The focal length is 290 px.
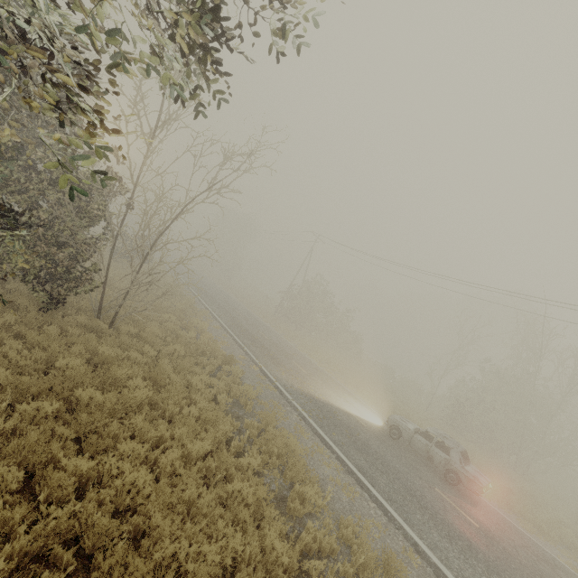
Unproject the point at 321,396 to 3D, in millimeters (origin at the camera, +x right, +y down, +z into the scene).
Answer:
(1650, 5403, 14469)

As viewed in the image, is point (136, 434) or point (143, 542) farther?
point (136, 434)

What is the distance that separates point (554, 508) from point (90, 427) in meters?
22.8

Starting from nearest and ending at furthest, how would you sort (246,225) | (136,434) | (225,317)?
(136,434)
(225,317)
(246,225)

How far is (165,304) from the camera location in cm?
1691

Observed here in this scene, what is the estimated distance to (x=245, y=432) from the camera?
28.4 feet

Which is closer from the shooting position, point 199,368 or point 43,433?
point 43,433

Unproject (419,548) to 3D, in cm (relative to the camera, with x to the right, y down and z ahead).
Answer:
(322, 642, 714)

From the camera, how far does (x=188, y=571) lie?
4062 millimetres

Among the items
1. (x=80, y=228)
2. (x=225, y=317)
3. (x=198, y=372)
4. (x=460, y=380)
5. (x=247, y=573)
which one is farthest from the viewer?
(x=460, y=380)

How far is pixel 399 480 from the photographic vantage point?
9797 mm

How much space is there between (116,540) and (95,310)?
338 inches

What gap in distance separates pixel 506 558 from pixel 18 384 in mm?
13199

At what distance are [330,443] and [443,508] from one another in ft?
13.2

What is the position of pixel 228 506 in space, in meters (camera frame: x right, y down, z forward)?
(-1.23, 4.40, 5.85)

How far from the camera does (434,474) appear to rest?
1182cm

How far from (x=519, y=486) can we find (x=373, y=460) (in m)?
12.3

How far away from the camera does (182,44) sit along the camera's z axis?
2971 millimetres

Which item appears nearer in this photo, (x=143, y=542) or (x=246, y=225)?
(x=143, y=542)

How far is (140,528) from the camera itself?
457cm

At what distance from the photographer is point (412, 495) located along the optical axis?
9.26 m
